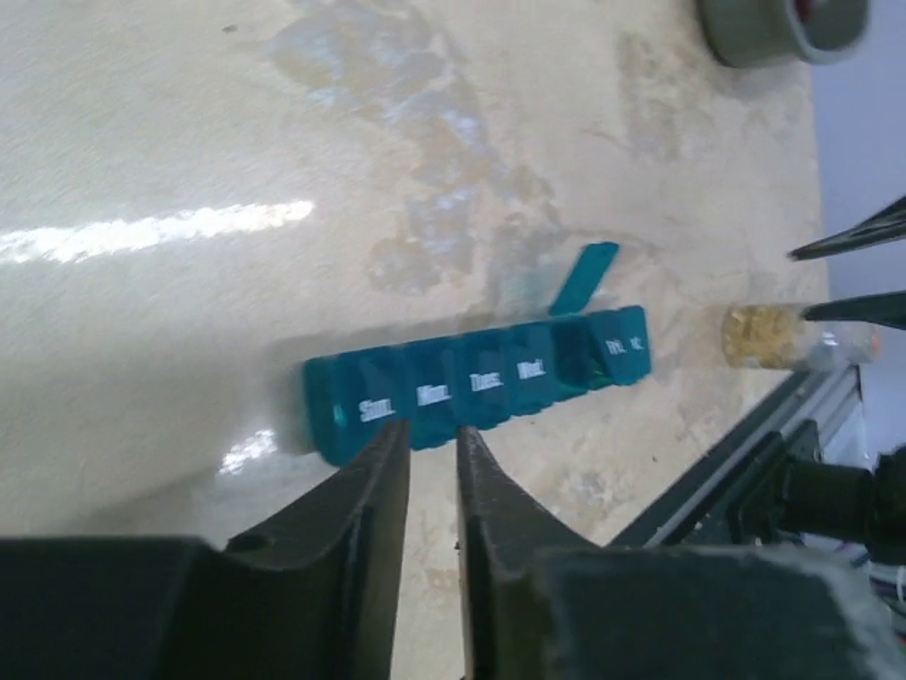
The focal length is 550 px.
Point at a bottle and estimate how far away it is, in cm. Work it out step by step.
Location: (762, 336)
Edges: (801, 305), (801, 370)
Apparent size = 370 - 305 = 65 px
Physical size: about 4.8 cm
Depth = focal length * physical size / apparent size = 550 * 4.8 / 65 = 40.6 cm
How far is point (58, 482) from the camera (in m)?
0.15
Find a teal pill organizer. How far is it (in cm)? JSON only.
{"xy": [479, 378], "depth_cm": 22.3}
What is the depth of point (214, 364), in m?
0.18
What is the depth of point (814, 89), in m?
0.60
